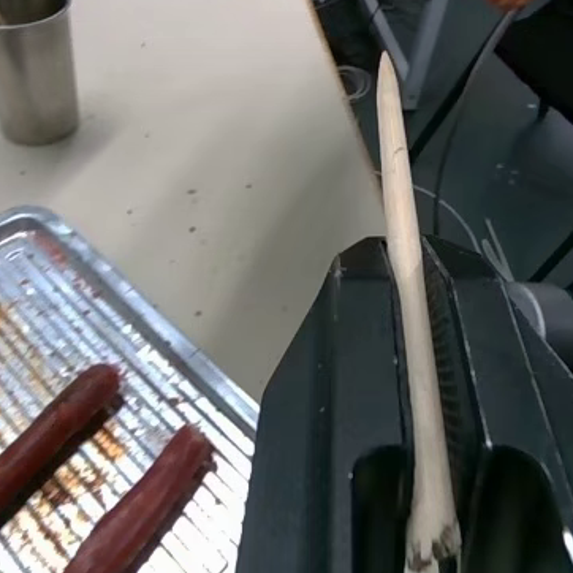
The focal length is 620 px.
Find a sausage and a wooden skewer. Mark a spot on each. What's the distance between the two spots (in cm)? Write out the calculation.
Sausage: pixel (105, 562), depth ≈ 20.3 cm
Wooden skewer: pixel (431, 534), depth ≈ 6.2 cm
Difference across the image ≈ 12.3 cm
Depth difference = 20.3 − 6.2 = 14.1 cm
Total distance = √(difference across the image² + depth difference²) = √(12.3² + 14.1²) = 18.7 cm
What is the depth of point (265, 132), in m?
0.416
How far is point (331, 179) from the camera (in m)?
0.392
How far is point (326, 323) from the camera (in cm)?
7.2
